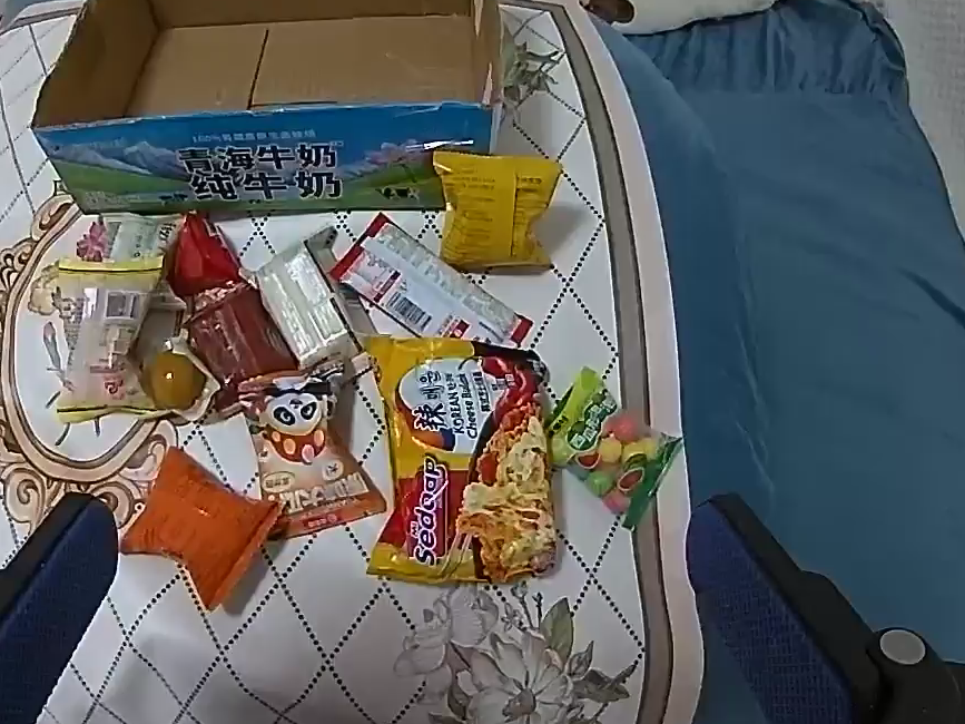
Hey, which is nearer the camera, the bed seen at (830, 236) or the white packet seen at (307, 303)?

The white packet.

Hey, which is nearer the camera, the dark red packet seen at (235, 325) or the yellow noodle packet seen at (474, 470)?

The yellow noodle packet.

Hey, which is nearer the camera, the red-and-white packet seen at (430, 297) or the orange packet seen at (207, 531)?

The orange packet.

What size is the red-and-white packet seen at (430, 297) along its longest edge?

13.3 centimetres.

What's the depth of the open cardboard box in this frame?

47.3 centimetres.

